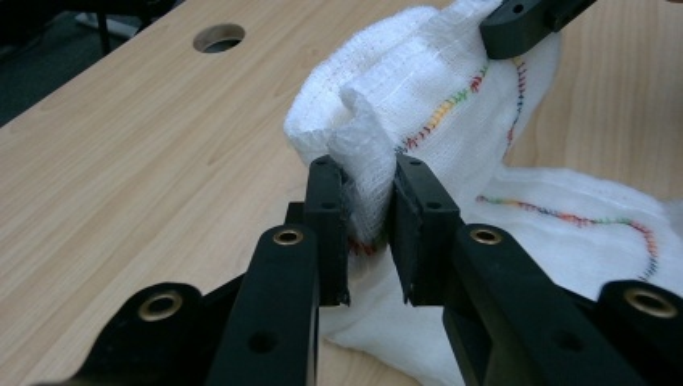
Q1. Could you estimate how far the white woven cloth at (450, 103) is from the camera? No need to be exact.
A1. 0.11 m

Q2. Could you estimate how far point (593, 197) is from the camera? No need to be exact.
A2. 0.20 m

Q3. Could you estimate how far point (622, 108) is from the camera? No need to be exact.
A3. 0.24 m

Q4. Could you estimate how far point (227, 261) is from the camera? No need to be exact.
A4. 0.19 m

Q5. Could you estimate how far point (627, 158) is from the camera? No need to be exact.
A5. 0.21 m

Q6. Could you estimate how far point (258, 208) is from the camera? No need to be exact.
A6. 0.21 m

